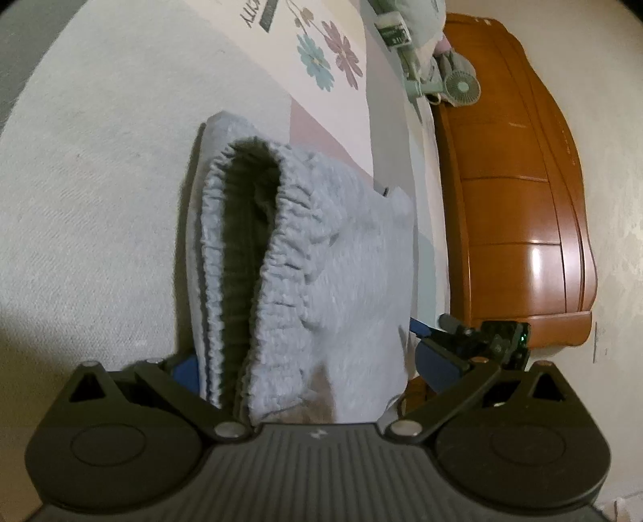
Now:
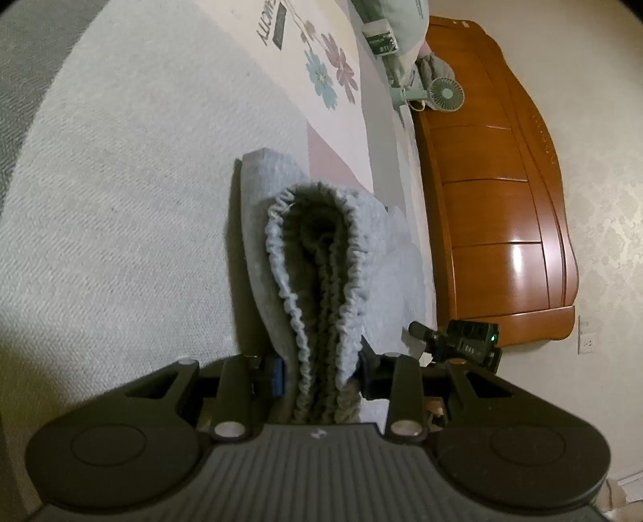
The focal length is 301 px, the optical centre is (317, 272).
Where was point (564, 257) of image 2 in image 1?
[582, 260]
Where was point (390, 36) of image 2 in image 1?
[402, 28]
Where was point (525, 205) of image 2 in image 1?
[545, 205]
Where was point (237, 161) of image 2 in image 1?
[202, 125]
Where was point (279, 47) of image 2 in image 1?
[267, 30]
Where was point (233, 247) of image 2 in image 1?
[186, 199]
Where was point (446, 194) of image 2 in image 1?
[465, 191]
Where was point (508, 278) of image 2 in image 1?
[525, 279]
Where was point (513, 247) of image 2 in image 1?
[531, 248]
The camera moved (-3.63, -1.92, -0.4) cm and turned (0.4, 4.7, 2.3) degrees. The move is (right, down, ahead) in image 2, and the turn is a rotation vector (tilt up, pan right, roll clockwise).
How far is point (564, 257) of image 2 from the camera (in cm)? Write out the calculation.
Same point in image 1: (582, 260)
Lens distortion: too large to triangulate
Estimated depth ≈ 90.0 cm
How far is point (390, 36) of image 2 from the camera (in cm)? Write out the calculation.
Same point in image 1: (402, 28)
Lens distortion: too large to triangulate
Estimated depth ≈ 49.7 cm
